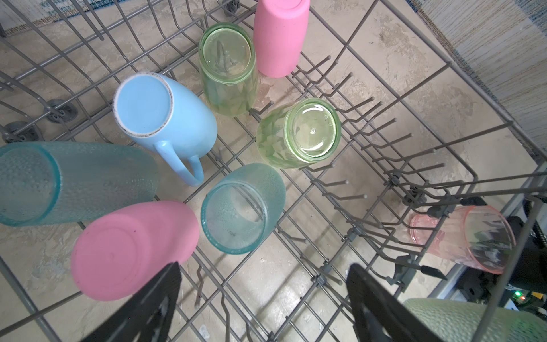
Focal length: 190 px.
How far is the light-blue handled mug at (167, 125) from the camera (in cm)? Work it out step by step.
True size ≈ 6.8 cm
Edges: (148, 149), (193, 93)
Apparent size = √((193 − 148)² + (149 − 93)²) = 72 px
Depth = focal length × true size / apparent size = 190 × 6.8 / 72 = 17.9 cm
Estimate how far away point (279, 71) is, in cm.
30.7
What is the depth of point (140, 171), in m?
0.221
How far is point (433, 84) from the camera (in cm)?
43.5
